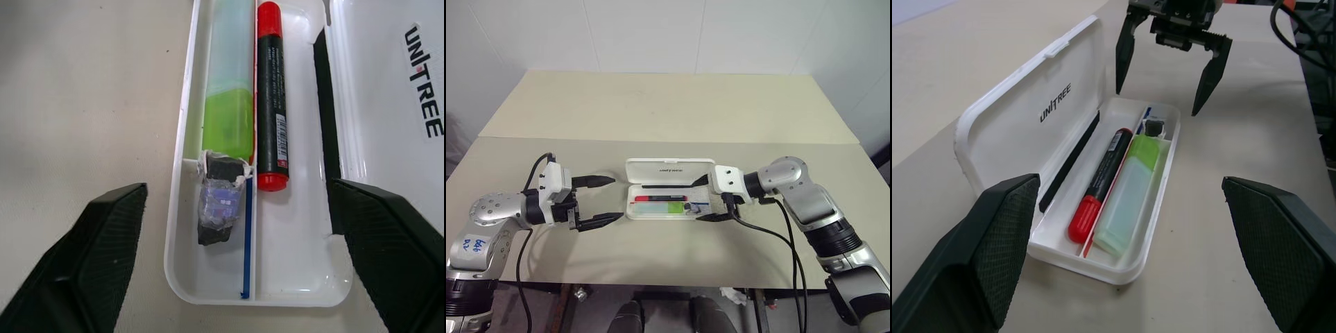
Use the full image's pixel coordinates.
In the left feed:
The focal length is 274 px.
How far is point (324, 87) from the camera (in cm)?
16.6
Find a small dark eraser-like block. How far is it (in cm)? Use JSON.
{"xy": [218, 201], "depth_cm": 12.1}
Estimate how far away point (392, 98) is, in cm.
12.4
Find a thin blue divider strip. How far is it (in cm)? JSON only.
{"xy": [246, 243], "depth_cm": 13.5}
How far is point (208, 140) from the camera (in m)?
0.135
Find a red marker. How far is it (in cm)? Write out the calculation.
Pixel: (271, 97)
Edge pixels: (256, 97), (285, 96)
Apparent size = √((285 - 256)² + (97 - 96)²) = 29 px
Physical size ≈ 1.6 cm
Distance = focal length × physical size / apparent size = 274 × 1.6 / 29 = 15.1 cm
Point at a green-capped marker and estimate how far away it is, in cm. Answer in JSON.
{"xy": [229, 90], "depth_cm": 14.1}
